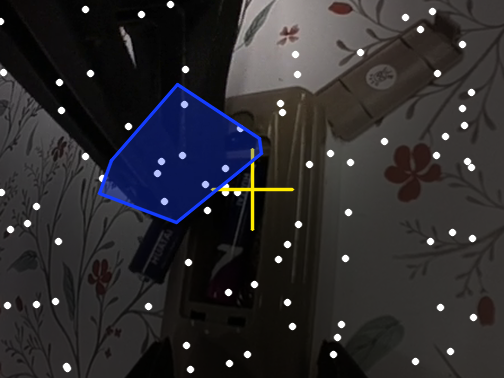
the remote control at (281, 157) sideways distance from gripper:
right 1.0 cm
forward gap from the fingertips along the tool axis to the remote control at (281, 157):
4.1 cm
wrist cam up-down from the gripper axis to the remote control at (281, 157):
up 4.0 cm
